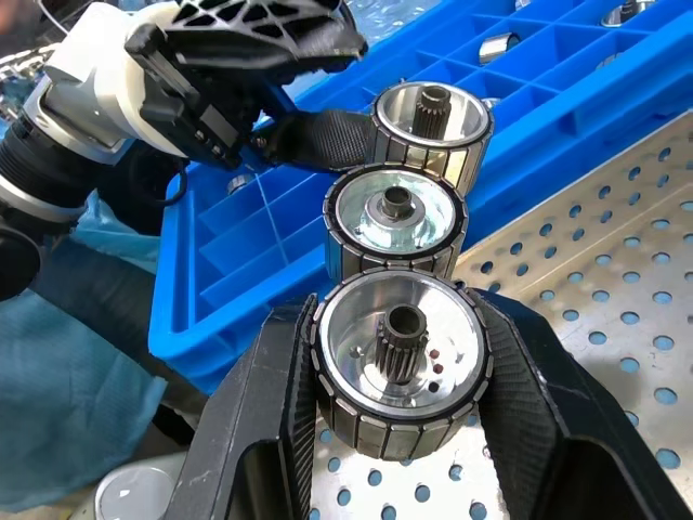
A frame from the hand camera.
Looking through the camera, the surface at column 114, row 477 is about 35.6 cm away.
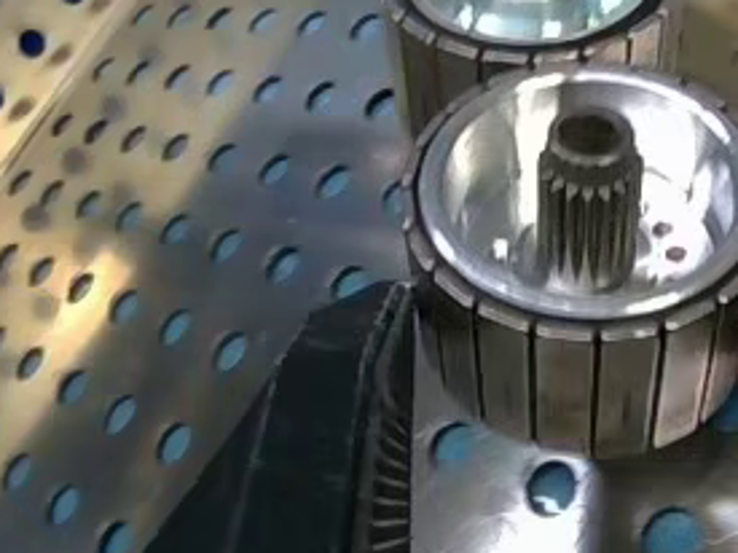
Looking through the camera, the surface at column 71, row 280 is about 19.5 cm away.
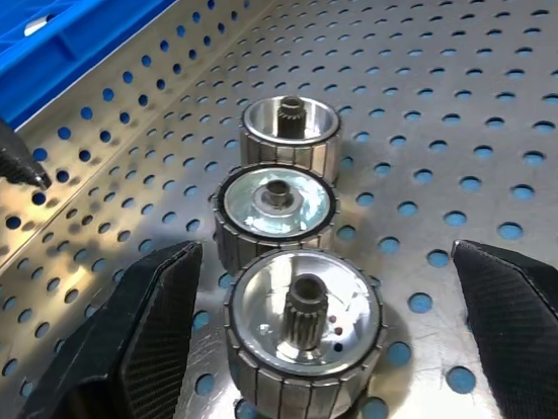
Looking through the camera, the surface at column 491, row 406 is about 8.7 cm away.
